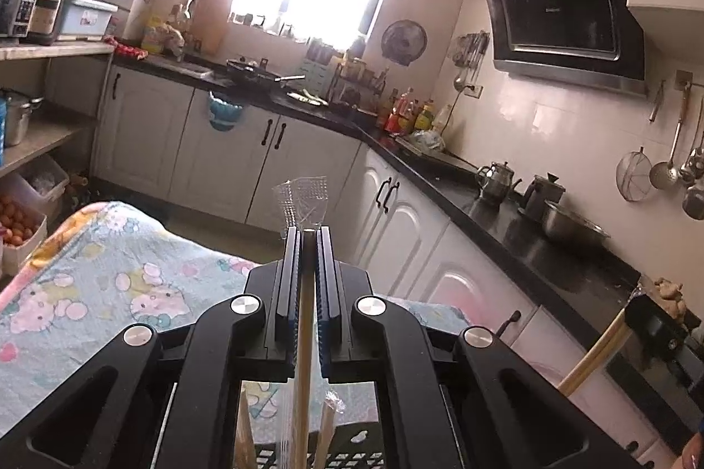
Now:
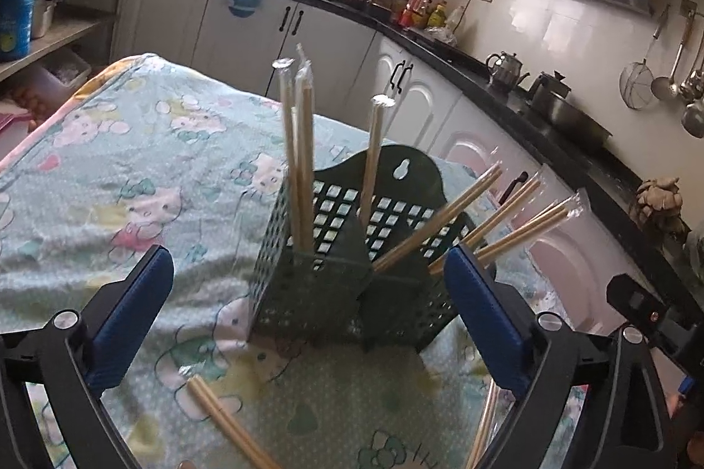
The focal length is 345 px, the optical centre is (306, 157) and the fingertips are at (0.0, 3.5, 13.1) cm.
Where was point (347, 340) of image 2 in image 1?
out of view
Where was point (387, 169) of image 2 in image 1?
[344, 438]
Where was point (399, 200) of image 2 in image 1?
[358, 452]
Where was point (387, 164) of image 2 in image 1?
[343, 435]
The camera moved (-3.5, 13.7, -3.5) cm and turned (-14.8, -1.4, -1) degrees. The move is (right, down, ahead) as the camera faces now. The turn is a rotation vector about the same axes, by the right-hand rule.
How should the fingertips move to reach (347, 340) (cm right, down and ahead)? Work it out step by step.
Same point in image 1: out of view, so can't triangulate
Depth ~ 26.6 cm
Right of the camera ~ 3.6 cm
Down from the camera ~ 15.7 cm
From the fingertips = (right, down, depth) - fingertips = (3.6, 15.7, 26.6) - (0.0, 3.5, 13.1) = (3.6, 12.2, 13.5) cm
Is that point where the fingertips would close? no
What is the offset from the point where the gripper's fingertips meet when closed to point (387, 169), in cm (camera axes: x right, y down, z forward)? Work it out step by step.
Same point in image 1: (344, 438)
Lens distortion: too large to triangulate
Depth ~ 26.0 cm
Right of the camera ~ 6.3 cm
Down from the camera ~ 0.9 cm
From the fingertips = (right, down, depth) - fingertips = (6.3, 0.9, 26.0) - (0.0, 3.5, 13.1) = (6.3, -2.6, 12.9) cm
Is that point where the fingertips would close? no
